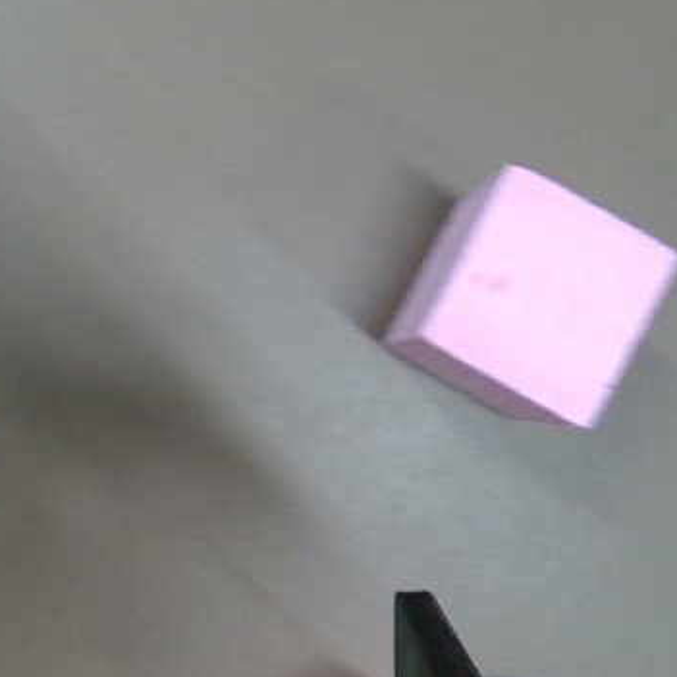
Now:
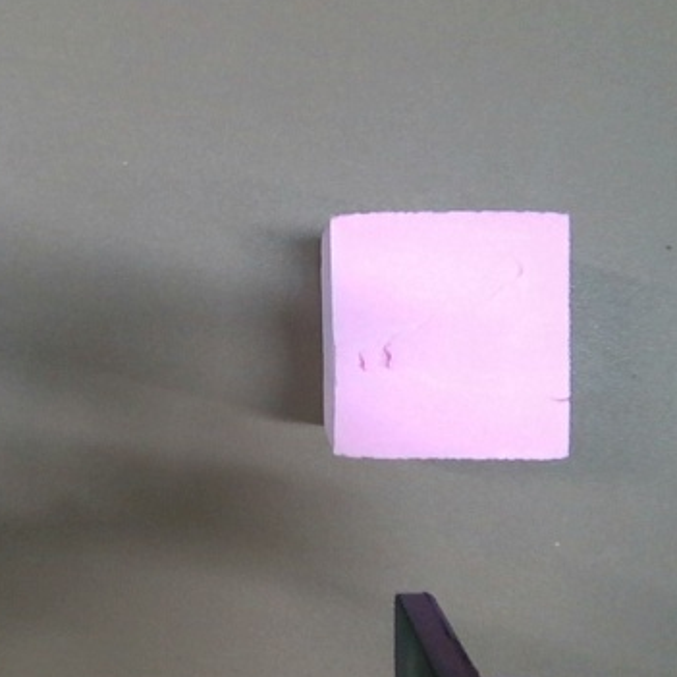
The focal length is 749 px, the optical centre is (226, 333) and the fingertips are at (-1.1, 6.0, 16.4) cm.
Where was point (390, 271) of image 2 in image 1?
[534, 224]
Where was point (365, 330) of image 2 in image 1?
[494, 257]
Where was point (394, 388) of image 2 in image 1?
[493, 310]
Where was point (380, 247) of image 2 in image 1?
[535, 203]
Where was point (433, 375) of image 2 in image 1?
[524, 316]
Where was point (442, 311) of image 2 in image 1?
[555, 273]
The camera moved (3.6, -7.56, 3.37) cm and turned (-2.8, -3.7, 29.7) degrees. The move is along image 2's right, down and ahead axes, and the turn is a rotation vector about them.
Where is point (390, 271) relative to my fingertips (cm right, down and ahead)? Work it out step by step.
In image 1: (534, 224)
Lens distortion: small
With the camera's turn undone = (534, 224) rotated by (2.8, 3.7, -29.7) degrees = (486, 28)
Parallax in y = 28 - 271 = -243 px
Pixels from centre = 28 - 333 = -305 px
Depth = (focal length × move down - pixels from centre × move ahead) / parallax = (749 × (-7.56) - (-305) × 3.37) / (-243) = (-5662.44 - (-1027.85)) / (-243) = -4634.59 / (-243) = 19.1 cm
Right of the camera = (x - centre x) × depth / focal length = (390 - 226) × 19.1 / 749 = 4.2 cm
Down from the camera = (y - centre y) × depth / focal length = (271 - 333) × 19.1 / 749 = -1.6 cm
Offset = (right, down, depth) - fingertips = (4.2, -1.6, 19.1) - (-1.1, 6.0, 16.4) = (5.3, -7.6, 2.7) cm
Between the fingers? no
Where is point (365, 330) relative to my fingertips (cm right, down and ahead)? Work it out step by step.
In image 1: (494, 257)
Lens distortion: small
With the camera's turn undone = (494, 257) rotated by (2.8, 3.7, -29.7) degrees = (465, 79)
Parallax in y = 79 - 330 = -251 px
Pixels from centre = 79 - 333 = -254 px
Depth = (focal length × move down - pixels from centre × move ahead) / parallax = (749 × (-7.56) - (-254) × 3.37) / (-251) = (-5662.44 - (-855.98)) / (-251) = -4806.46 / (-251) = 19.1 cm
Right of the camera = (x - centre x) × depth / focal length = (365 - 226) × 19.1 / 749 = 3.5 cm
Down from the camera = (y - centre y) × depth / focal length = (330 - 333) × 19.1 / 749 = -0.1 cm
Offset = (right, down, depth) - fingertips = (3.5, -0.1, 19.1) - (-1.1, 6.0, 16.4) = (4.6, -6.1, 2.7) cm
Between the fingers? no
